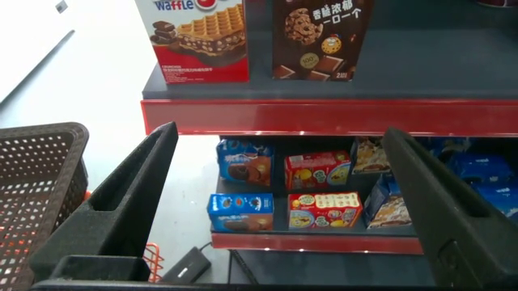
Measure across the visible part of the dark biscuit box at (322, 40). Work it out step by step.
True size: about 8.0 cm
Edge pixels: (273, 40), (362, 40)
Apparent size = 362 - 273 = 89 px
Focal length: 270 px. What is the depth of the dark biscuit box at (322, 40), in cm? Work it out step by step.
Distance = focal length * true size / apparent size = 270 * 8.0 / 89 = 24.3 cm
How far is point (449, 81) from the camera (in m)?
0.28
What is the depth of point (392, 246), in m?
0.56
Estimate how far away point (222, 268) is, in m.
0.97
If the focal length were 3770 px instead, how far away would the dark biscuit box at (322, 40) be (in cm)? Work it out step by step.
Distance = focal length * true size / apparent size = 3770 * 8.0 / 89 = 338.9 cm
